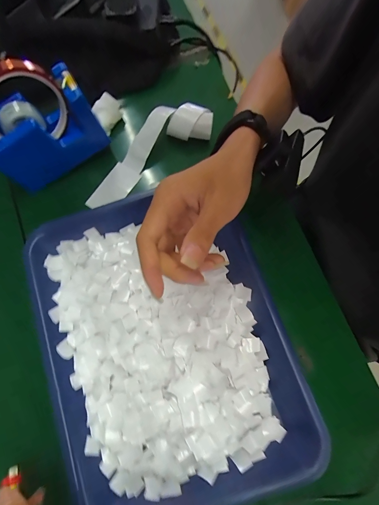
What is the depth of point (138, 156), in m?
0.309
